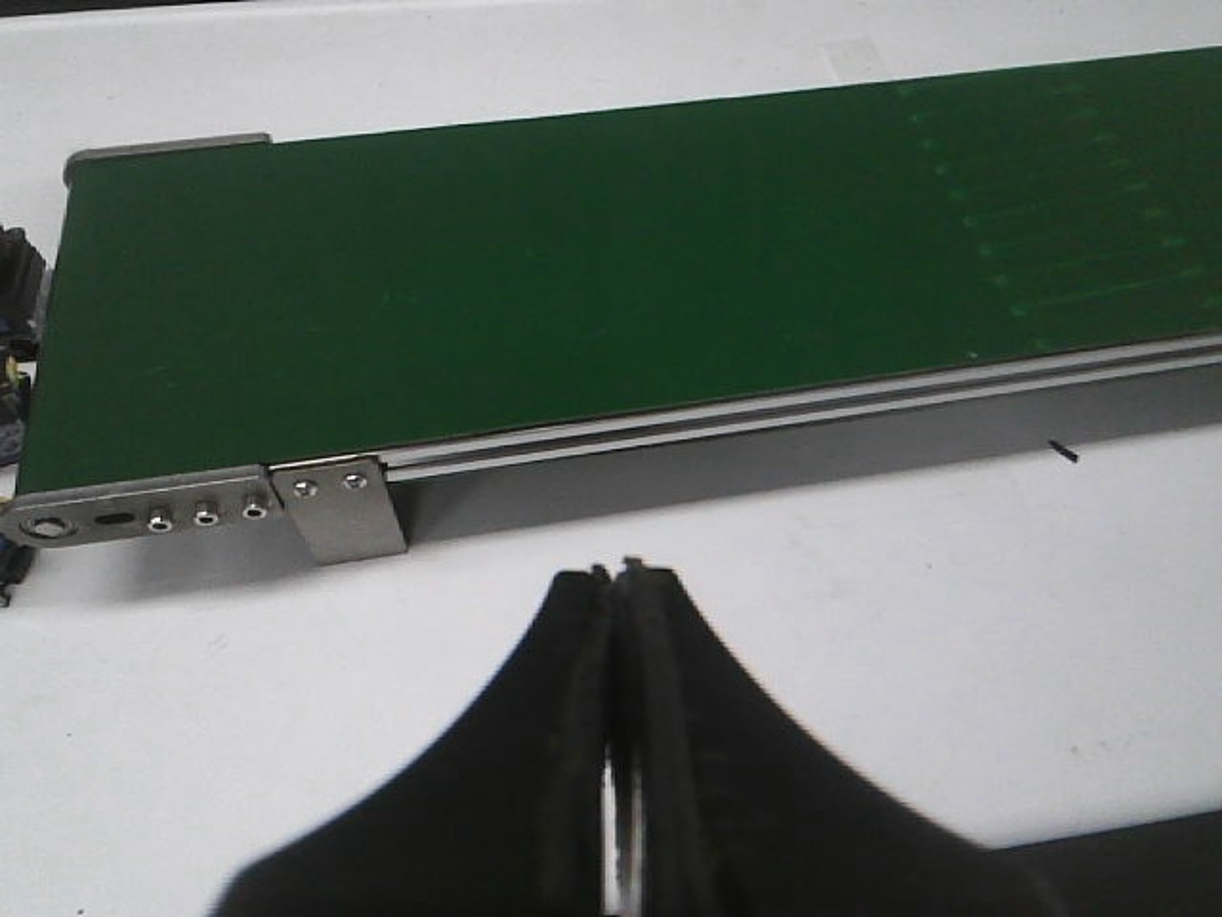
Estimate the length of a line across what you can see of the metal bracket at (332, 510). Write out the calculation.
True size ≈ 3.4 cm
Endpoints: (289, 517), (391, 501)
Size in the image = √((391 - 289)² + (517 - 501)²) = 103 px
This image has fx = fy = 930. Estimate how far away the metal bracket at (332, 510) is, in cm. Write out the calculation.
Depth = focal length × true size / size in the image = 930 × 3.4 / 103 = 30.7 cm
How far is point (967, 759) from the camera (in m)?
0.33
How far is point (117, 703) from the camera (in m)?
0.33
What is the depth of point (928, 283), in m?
0.35
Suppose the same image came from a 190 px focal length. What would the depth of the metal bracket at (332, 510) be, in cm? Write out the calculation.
Depth = focal length × true size / size in the image = 190 × 3.4 / 103 = 6.3 cm
